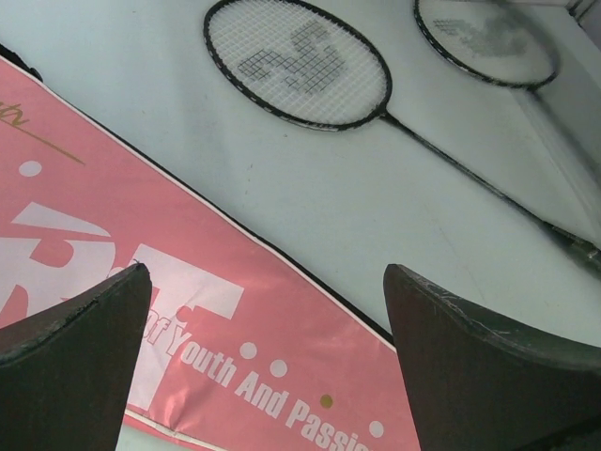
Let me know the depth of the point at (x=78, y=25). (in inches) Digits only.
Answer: 16.5
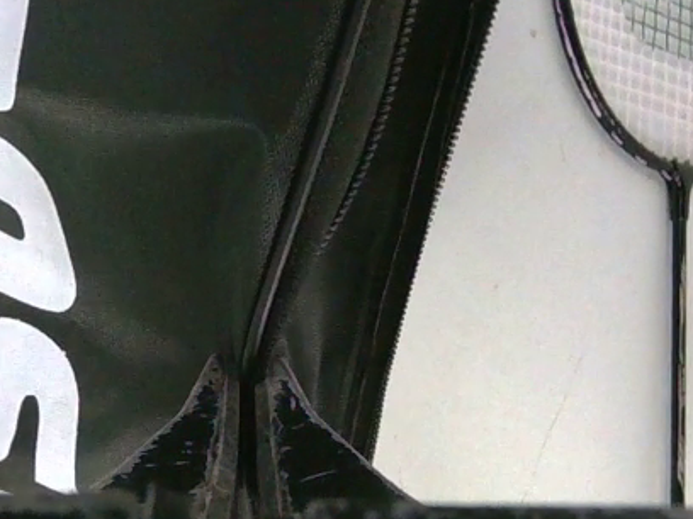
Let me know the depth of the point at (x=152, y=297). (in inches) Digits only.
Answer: 5.9
